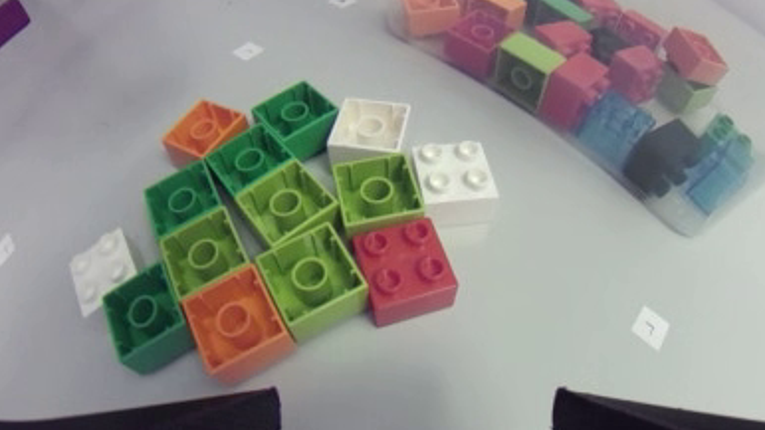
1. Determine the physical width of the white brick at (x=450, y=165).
Roughly 31 mm
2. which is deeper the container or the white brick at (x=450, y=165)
The white brick
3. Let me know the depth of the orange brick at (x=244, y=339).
Roughly 148 mm
